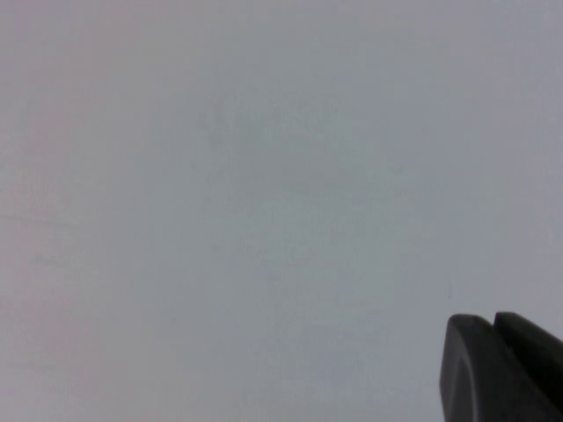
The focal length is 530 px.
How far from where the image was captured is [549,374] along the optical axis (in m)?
0.091

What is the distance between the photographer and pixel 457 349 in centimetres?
10.6

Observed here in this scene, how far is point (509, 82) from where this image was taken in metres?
0.597

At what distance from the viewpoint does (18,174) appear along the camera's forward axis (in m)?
0.618

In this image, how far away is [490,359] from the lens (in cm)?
9.2

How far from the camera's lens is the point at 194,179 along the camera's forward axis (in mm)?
614

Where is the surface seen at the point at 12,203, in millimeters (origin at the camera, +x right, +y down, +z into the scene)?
(-310, -14, 621)

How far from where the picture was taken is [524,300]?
0.611 meters

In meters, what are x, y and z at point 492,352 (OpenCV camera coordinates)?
(0.037, 0.024, 0.094)

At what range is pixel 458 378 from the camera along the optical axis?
0.342 ft

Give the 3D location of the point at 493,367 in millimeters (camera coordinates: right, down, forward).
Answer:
(35, 25, 89)

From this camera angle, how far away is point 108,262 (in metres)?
0.622
